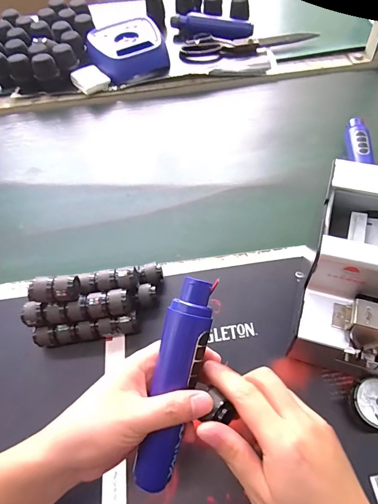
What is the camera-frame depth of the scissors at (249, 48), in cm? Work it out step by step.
Edges: (178, 54), (319, 34)
Real span parallel to the image plane ≈ 30.8 cm
Apparent span = √((319 − 178)² + (54 − 34)²) = 142 px
Focal length ≈ 350 px
Distance from the camera = focal length × real span ÷ apparent span = 350 × 30.8 ÷ 142 = 75.9 cm
